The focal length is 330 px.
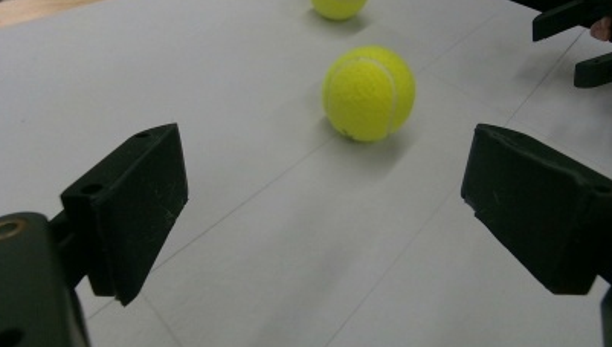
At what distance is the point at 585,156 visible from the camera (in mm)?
274

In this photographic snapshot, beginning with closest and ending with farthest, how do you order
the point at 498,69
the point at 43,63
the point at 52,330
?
the point at 52,330
the point at 43,63
the point at 498,69

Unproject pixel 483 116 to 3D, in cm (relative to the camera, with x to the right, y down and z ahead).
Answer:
(15.6, -5.0, 29.2)

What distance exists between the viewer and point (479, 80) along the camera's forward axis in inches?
12.88

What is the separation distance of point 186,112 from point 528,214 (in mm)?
240

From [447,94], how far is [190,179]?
24.0cm

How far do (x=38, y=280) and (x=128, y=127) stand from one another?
0.219 meters

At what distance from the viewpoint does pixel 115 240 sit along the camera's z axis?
0.067m

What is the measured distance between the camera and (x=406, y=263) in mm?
198

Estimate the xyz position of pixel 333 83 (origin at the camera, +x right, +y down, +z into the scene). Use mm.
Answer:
(18, -61, 223)

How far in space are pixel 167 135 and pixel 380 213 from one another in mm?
160

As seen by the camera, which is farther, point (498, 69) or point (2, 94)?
point (498, 69)

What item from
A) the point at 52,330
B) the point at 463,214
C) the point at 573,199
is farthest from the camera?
the point at 463,214

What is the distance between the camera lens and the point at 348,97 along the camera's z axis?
215mm

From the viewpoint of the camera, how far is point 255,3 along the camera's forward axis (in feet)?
1.244

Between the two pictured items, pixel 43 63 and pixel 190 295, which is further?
pixel 43 63

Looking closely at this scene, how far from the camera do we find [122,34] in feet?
1.042

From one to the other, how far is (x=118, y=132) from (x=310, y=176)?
0.145 meters

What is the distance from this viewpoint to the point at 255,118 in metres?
0.262

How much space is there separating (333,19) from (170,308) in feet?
1.055

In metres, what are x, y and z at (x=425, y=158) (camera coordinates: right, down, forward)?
(0.091, -0.012, 0.254)

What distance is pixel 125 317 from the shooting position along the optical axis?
0.542 ft

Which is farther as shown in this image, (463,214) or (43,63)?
(43,63)
